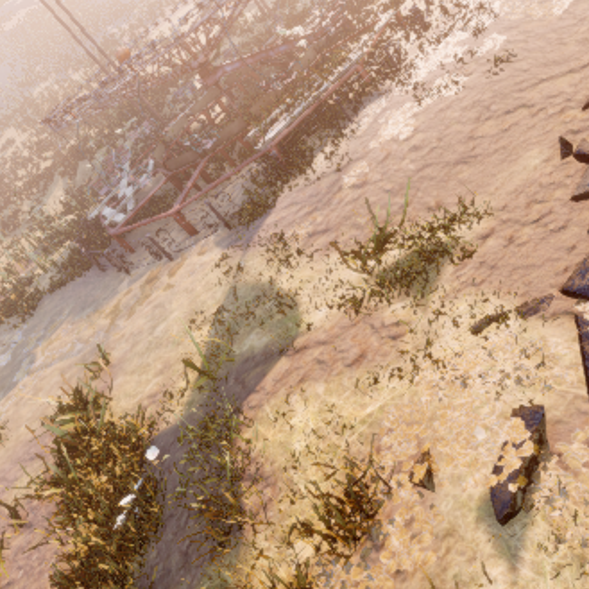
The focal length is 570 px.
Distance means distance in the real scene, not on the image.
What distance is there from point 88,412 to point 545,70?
10.3m

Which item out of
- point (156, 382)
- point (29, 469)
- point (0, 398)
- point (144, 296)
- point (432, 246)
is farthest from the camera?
point (0, 398)

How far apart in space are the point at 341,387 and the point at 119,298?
9717 millimetres

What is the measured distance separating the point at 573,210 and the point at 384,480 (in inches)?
173

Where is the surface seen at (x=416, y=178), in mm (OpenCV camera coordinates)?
(2247, -2149, 10215)

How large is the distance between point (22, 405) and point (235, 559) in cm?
939

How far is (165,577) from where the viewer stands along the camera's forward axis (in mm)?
7266

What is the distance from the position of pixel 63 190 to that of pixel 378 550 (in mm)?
31122

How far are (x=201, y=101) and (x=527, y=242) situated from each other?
17.3 meters

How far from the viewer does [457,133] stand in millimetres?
10245

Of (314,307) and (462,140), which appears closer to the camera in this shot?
(314,307)

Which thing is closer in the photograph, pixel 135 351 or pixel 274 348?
pixel 274 348

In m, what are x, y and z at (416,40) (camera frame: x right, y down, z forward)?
(3.31, -6.89, 14.84)

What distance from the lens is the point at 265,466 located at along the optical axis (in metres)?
7.45

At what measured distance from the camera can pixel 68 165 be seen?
1286 inches

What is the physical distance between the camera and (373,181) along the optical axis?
10790 millimetres

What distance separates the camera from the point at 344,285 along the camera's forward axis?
9.36m

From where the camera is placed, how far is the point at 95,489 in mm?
9320

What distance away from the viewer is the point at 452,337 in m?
7.16

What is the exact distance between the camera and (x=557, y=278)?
6788 mm

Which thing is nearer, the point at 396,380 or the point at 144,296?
the point at 396,380

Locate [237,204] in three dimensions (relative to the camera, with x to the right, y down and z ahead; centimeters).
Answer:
(-134, -220, 1387)

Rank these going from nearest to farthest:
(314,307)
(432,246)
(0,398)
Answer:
(432,246) < (314,307) < (0,398)
